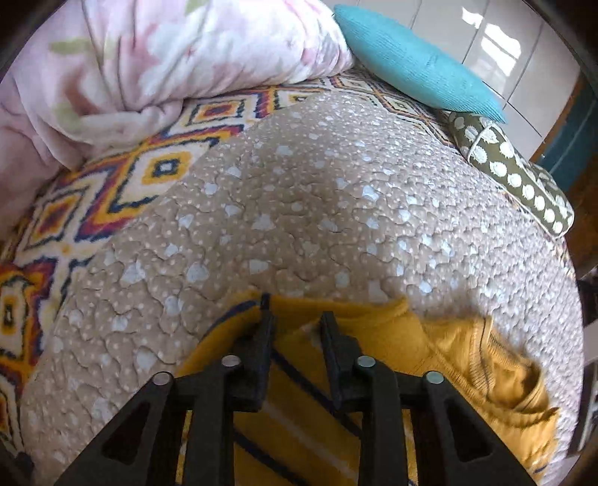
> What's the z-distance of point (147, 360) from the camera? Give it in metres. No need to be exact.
0.11 m
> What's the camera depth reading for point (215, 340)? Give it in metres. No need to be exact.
0.10 m
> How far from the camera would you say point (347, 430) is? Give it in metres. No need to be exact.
0.08 m
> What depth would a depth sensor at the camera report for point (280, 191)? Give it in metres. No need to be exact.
0.19 m
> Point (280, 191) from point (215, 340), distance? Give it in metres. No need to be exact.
0.13 m
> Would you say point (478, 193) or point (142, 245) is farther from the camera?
point (478, 193)
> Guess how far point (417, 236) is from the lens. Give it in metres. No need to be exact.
0.19 m
